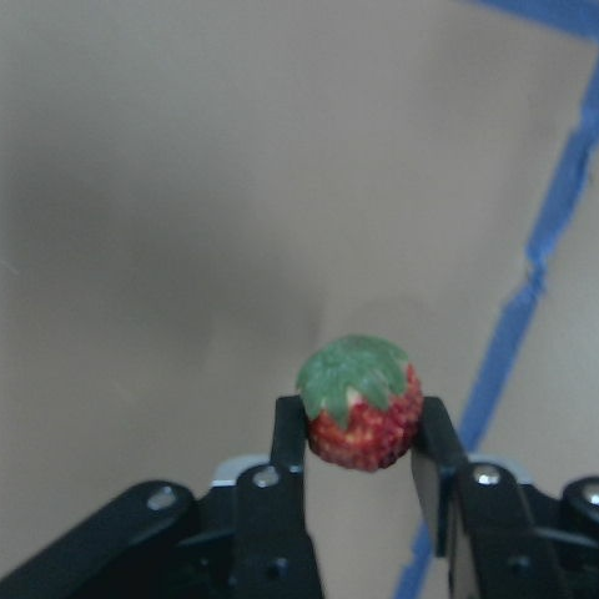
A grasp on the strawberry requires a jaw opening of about three centimetres.
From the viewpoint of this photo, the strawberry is fourteen centimetres away.
